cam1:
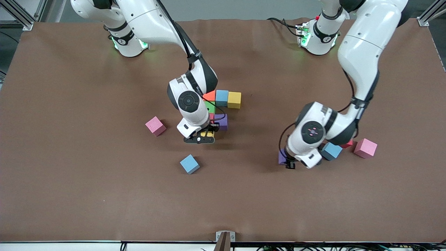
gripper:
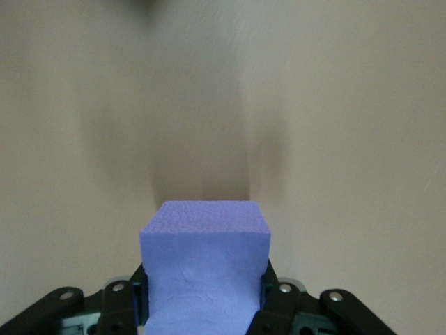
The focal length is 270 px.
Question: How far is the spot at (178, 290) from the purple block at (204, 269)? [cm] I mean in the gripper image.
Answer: Looks like 1.6 centimetres.

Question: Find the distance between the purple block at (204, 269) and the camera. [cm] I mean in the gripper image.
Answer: I'd say 12.4 centimetres.

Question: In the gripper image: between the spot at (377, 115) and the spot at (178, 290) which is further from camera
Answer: It would be the spot at (377, 115).

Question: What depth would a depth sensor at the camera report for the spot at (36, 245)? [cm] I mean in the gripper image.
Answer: About 20.5 centimetres.

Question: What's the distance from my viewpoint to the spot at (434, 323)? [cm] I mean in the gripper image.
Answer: The camera is 20.6 centimetres from the spot at (434, 323).

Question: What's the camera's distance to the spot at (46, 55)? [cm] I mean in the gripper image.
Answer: About 18.7 centimetres.

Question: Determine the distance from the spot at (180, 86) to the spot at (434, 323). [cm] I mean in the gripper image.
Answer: ~26.1 centimetres

